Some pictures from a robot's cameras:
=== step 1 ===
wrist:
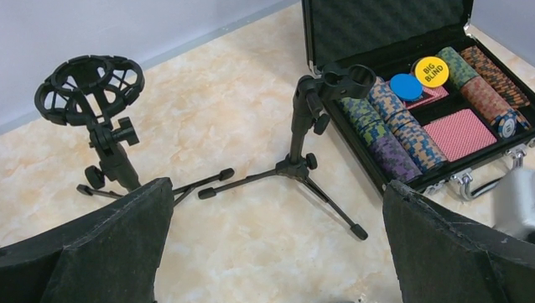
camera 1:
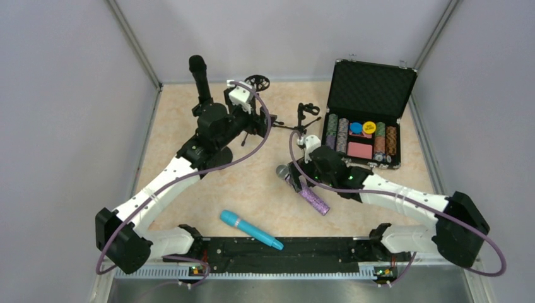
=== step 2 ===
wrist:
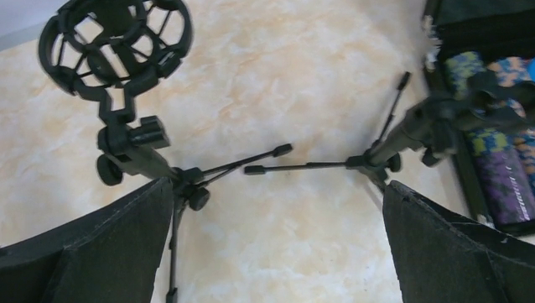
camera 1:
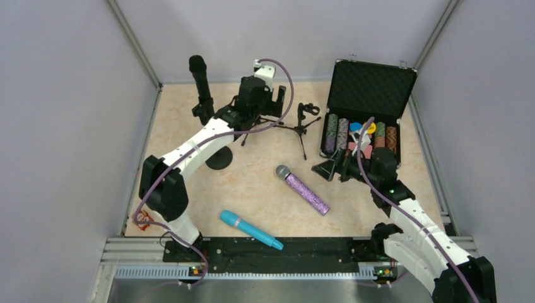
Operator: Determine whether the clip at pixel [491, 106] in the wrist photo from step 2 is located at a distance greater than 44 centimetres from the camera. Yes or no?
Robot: No.
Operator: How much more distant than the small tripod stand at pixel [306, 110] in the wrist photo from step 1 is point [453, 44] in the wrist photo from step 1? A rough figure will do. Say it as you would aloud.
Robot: Twenty-four centimetres.
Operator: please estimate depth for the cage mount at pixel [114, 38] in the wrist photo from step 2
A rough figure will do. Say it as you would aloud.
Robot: Twenty-one centimetres.
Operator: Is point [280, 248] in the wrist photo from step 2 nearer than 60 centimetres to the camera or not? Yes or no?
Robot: Yes.
